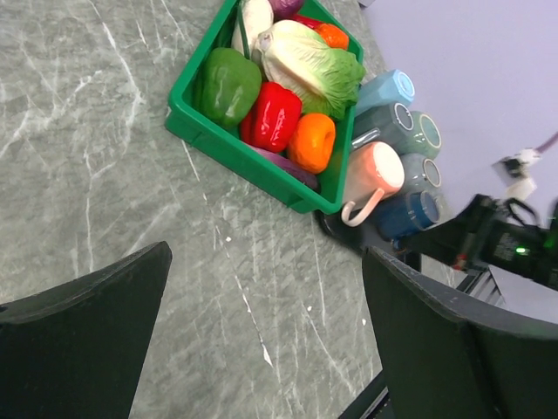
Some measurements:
the way the mug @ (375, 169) has to move sideways to be horizontally centred in the shot: left.
From the blue cup @ (402, 216), the spot where the mug @ (375, 169) is lies, in the camera's frame, 4.3 cm left, 6.5 cm up and 1.4 cm back.
